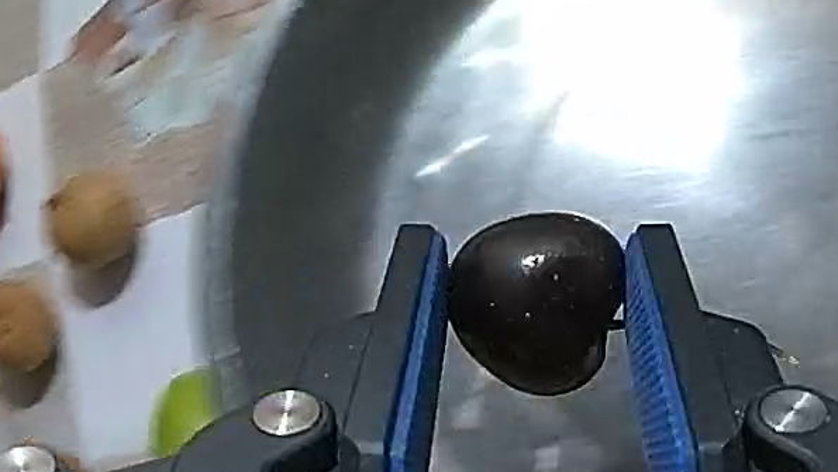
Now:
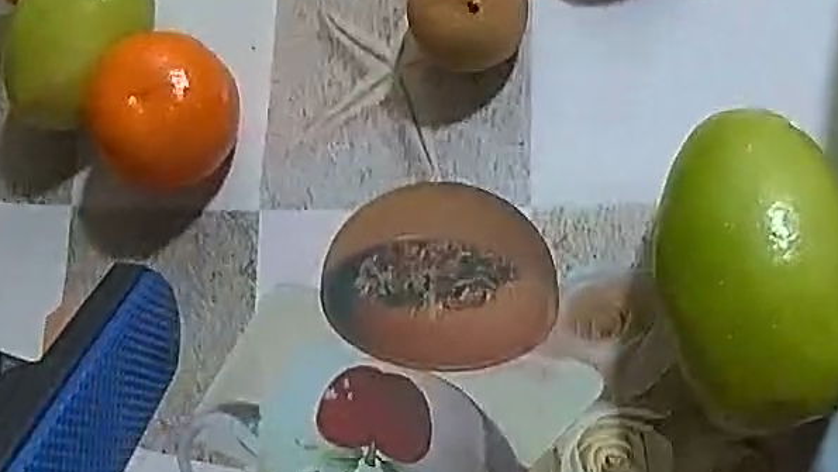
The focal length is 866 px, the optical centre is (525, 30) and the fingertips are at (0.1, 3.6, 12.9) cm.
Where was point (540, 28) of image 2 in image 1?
[70, 330]
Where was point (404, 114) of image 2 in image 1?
[8, 400]
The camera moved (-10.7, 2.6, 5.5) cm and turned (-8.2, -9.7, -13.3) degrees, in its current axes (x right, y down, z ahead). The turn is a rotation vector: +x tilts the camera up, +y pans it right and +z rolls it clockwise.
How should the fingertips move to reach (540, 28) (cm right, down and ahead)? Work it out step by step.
Same point in image 1: (70, 330)
Lens distortion: too large to triangulate
Estimated depth ≈ 18.5 cm
Right of the camera = (x - centre x) * depth / focal length = (540 - 525) * 18.5 / 866 = 0.3 cm
Down from the camera = (y - centre y) * depth / focal length = (28 - 30) * 18.5 / 866 = 0.0 cm
Offset = (right, down, depth) - fingertips = (0.3, 0.0, 18.5) - (0.1, 3.6, 12.9) = (0.2, -3.6, 5.6) cm
Would the fingertips close on that exact spot? no
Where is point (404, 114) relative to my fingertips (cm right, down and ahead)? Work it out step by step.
Same point in image 1: (8, 400)
Lens distortion: too large to triangulate
Estimated depth ≈ 18.9 cm
Right of the camera = (x - centre x) * depth / focal length = (404 - 525) * 18.9 / 866 = -2.6 cm
Down from the camera = (y - centre y) * depth / focal length = (114 - 30) * 18.9 / 866 = 1.8 cm
Offset = (right, down, depth) - fingertips = (-2.6, 1.8, 18.9) - (0.1, 3.6, 12.9) = (-2.7, -1.8, 6.0) cm
Would the fingertips close on that exact spot? no
